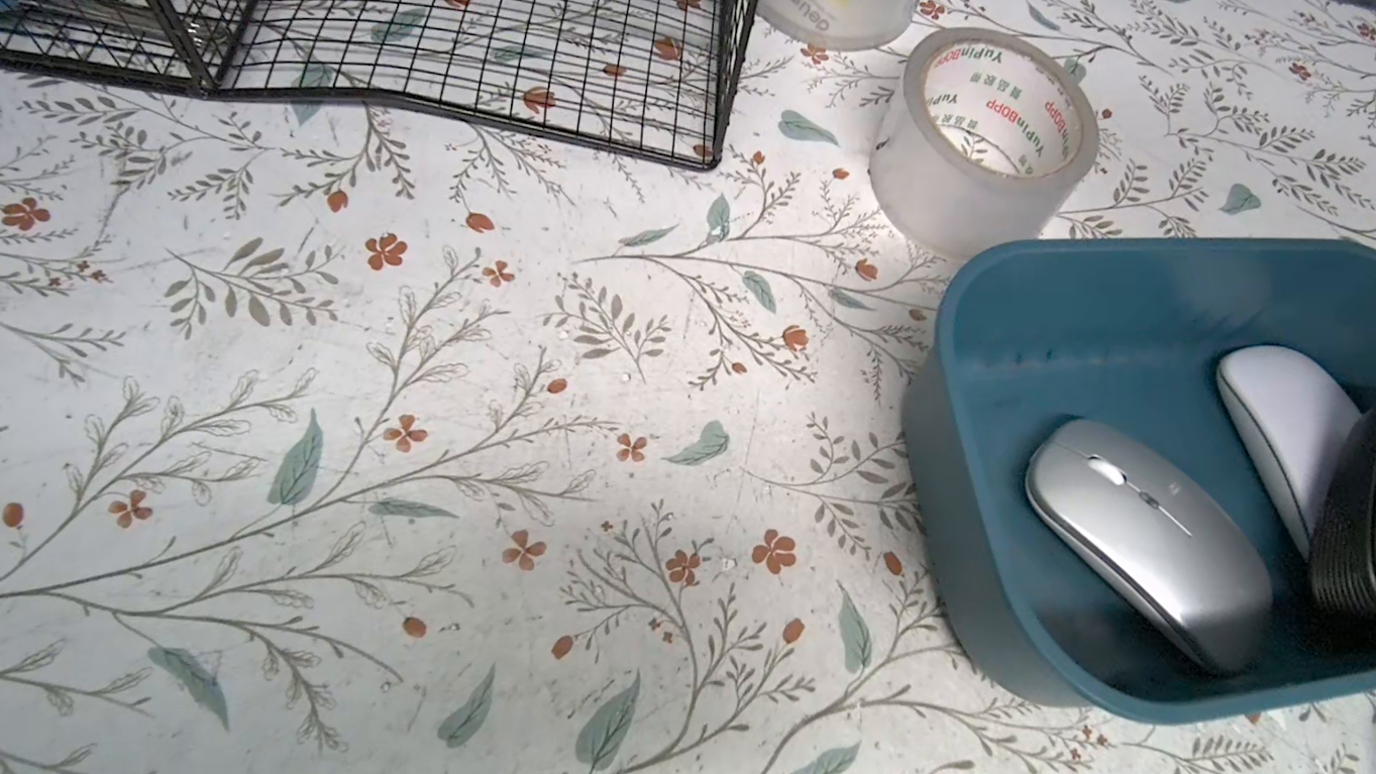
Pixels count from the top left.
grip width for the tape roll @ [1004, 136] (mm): 89
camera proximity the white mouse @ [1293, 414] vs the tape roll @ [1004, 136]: white mouse
